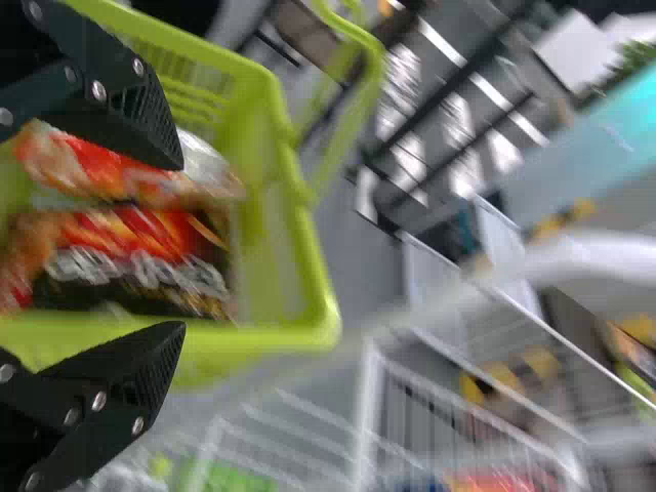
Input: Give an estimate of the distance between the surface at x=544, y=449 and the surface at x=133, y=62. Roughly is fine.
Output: 17 in
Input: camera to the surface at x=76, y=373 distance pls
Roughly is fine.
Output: 4 in
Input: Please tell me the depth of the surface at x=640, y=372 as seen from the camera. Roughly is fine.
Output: 40 in
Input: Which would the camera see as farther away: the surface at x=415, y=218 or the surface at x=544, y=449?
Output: the surface at x=415, y=218
